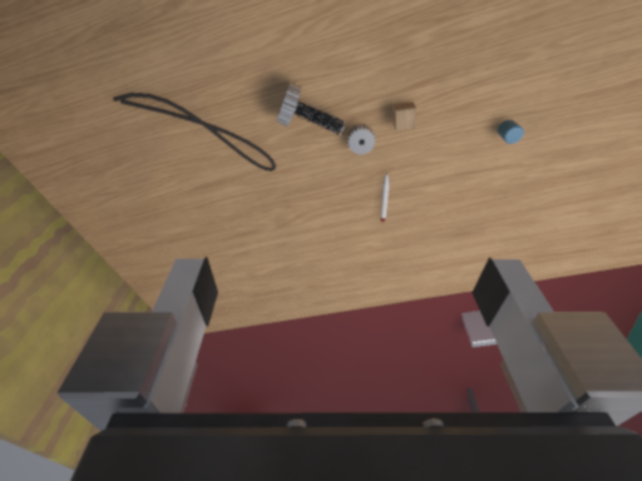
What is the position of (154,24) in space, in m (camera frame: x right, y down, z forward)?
(-0.180, -0.235, 0.358)

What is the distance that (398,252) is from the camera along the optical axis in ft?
1.839

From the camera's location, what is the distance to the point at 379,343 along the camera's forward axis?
2254 mm

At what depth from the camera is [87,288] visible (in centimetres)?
57.1

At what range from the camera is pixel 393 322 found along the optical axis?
209.8 cm

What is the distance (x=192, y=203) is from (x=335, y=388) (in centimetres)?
253.9

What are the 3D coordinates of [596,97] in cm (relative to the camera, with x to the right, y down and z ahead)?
(32.9, -17.2, 39.3)

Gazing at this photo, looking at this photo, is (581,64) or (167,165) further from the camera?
(167,165)

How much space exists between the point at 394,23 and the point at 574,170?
1.057 feet

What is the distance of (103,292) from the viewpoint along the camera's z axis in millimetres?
601

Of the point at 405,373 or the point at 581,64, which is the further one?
the point at 405,373

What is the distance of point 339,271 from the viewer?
593mm

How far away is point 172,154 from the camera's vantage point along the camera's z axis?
0.456 meters

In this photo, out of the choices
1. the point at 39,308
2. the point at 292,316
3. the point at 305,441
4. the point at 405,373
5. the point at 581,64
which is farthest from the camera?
the point at 405,373

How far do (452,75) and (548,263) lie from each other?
38.2 centimetres

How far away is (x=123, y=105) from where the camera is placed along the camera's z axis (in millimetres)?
415

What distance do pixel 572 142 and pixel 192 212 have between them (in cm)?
54.4
